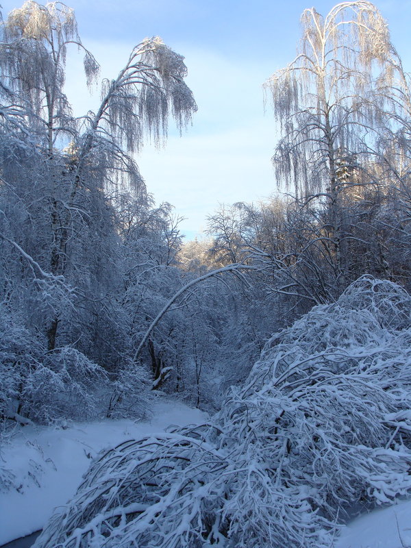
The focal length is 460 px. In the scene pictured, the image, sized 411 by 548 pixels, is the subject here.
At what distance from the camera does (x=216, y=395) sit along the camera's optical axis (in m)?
17.6

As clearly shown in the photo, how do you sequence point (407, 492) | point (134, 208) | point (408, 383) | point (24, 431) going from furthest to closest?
point (134, 208) > point (24, 431) > point (408, 383) > point (407, 492)

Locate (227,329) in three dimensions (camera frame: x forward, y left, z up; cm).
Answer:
(1702, -82, -203)

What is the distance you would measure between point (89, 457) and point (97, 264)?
468 centimetres

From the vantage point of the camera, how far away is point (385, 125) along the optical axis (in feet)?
37.9

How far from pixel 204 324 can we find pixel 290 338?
11496mm

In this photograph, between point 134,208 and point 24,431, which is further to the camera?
point 134,208

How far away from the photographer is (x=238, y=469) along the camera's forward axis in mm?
3877

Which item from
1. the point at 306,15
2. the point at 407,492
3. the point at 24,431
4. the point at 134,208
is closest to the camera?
the point at 407,492

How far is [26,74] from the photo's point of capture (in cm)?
1055

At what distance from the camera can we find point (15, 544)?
7285 mm

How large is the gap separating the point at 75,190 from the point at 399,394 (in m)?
9.22

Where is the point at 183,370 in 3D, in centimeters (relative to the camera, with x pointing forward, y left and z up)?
(1883, 91, -392)

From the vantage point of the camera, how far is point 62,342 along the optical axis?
1245 centimetres

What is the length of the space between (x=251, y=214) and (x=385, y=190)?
1074 centimetres

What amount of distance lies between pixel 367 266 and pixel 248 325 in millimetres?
4523

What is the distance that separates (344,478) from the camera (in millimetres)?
3854

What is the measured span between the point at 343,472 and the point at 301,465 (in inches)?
21.4

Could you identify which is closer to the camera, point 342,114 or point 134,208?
point 342,114

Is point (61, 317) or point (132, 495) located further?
point (61, 317)

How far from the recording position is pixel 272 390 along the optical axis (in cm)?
460

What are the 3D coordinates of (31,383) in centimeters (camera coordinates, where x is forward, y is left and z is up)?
(995, 374, -237)

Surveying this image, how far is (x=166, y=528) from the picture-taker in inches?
146
